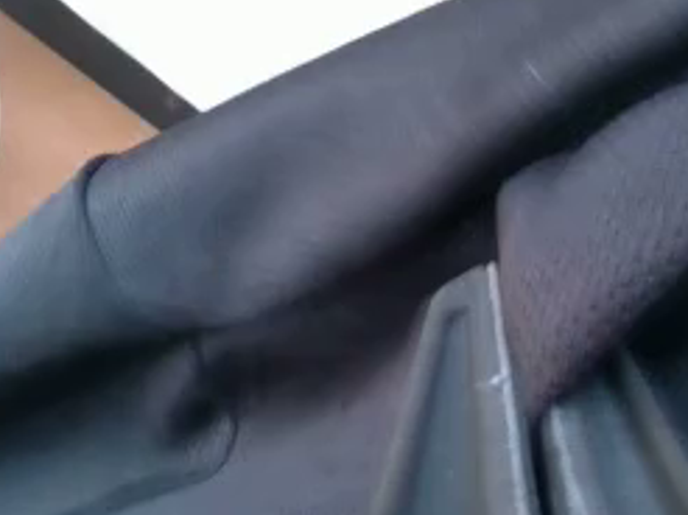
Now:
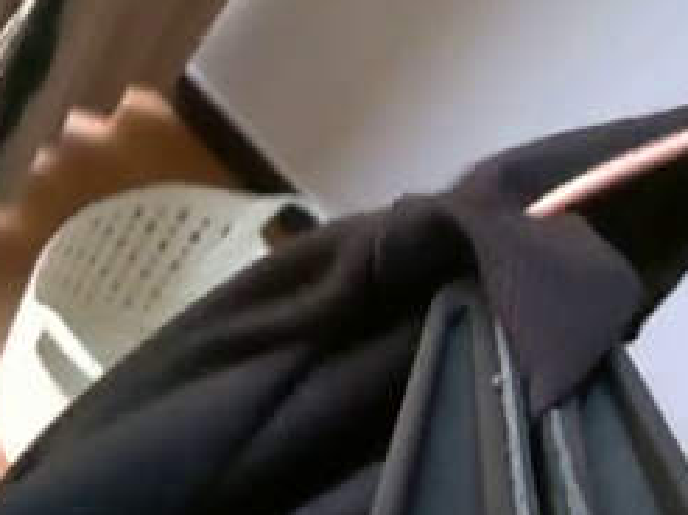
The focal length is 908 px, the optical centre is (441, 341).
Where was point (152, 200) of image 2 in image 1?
out of view
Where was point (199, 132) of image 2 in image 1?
out of view
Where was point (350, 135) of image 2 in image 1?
out of view
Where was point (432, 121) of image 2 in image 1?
out of view
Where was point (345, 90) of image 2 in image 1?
out of view
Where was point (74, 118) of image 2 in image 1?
out of view
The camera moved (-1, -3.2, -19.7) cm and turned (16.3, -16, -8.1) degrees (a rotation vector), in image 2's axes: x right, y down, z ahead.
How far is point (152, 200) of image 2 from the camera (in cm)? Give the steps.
Match in image 1: out of view, so can't triangulate
Depth: about 128.2 cm
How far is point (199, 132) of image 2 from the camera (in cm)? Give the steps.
Match in image 1: out of view, so can't triangulate
Depth: about 186.4 cm
